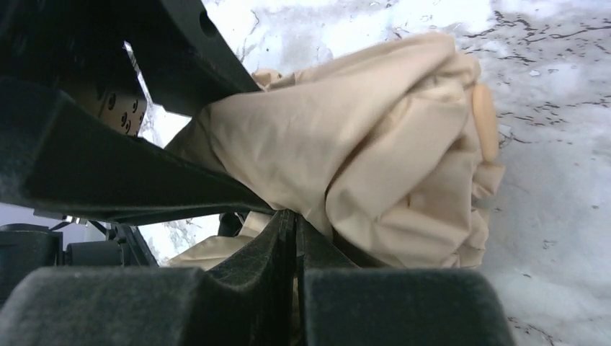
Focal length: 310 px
<question>left/right distance from the fingertips to the beige fabric near (349, 144)</question>
<answer>1.8 centimeters to the right</answer>
